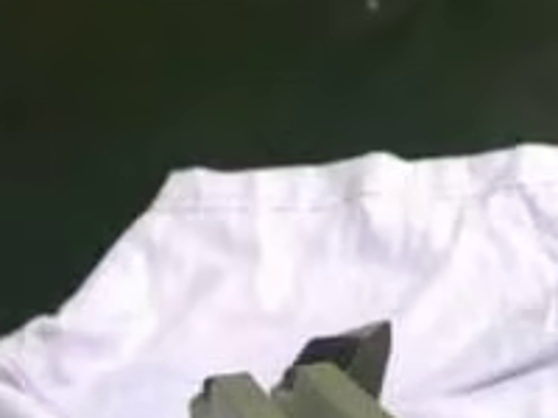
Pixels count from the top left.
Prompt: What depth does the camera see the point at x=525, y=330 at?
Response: 26.4 cm or so.

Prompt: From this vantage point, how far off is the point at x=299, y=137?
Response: Around 35.2 cm.

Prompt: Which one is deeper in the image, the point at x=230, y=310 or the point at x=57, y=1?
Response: It's the point at x=57, y=1.

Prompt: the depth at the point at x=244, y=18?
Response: About 41.9 cm.

